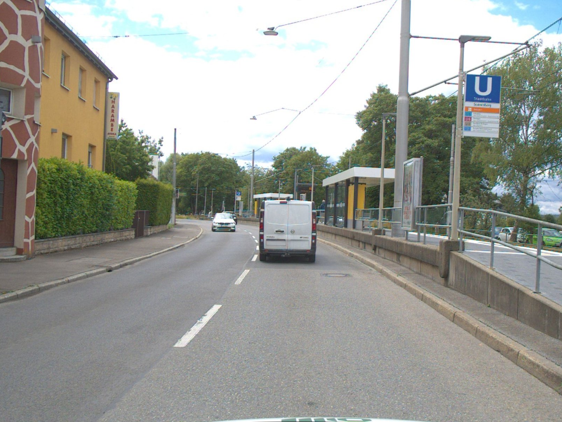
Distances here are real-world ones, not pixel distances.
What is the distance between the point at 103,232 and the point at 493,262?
16.9 m

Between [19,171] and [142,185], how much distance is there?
58.8 ft

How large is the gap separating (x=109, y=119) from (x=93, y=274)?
19.7 m

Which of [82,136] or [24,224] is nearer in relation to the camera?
[24,224]

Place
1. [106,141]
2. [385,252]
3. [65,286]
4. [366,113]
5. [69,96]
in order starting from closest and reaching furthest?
[65,286] → [385,252] → [69,96] → [106,141] → [366,113]

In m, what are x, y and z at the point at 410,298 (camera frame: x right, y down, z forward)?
(2.45, 1.56, 10.63)

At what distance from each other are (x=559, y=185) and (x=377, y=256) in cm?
1333

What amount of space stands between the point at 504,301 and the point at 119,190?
18897 millimetres

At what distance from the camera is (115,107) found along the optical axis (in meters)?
31.7

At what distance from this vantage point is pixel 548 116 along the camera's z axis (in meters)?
39.2

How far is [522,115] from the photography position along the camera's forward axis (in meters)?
39.8

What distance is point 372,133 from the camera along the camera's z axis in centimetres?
6161

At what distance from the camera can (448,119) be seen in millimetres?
59723

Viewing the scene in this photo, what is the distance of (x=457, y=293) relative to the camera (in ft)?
33.0

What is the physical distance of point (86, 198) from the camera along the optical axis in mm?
19965

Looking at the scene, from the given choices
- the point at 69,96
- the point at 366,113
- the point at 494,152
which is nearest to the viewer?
the point at 69,96

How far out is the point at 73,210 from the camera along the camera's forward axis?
18452 mm

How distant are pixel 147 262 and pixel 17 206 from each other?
14.1 ft

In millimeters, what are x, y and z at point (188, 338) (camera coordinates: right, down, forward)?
(-1129, 1480, 6965)

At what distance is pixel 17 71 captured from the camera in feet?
46.9

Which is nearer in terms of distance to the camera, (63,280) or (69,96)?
(63,280)

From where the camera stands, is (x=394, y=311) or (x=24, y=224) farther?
(x=24, y=224)

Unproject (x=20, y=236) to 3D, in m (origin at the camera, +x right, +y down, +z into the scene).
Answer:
(-6.74, 0.64, 14.91)
